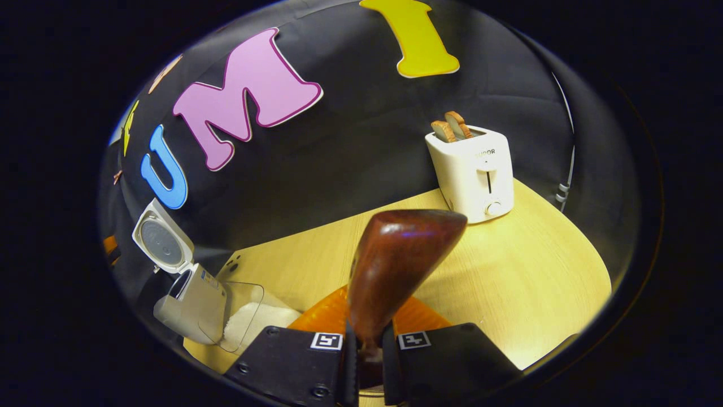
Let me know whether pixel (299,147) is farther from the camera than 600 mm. no
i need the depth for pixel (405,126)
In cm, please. 35.2 cm, roughly.
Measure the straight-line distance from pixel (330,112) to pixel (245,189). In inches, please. About 12.8 in.
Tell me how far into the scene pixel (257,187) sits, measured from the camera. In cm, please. Roughly 43.0 cm from the viewpoint.
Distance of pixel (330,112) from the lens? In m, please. Somewhere near 0.313 m.
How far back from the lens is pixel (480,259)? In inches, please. It's roughly 8.8 in from the lens.
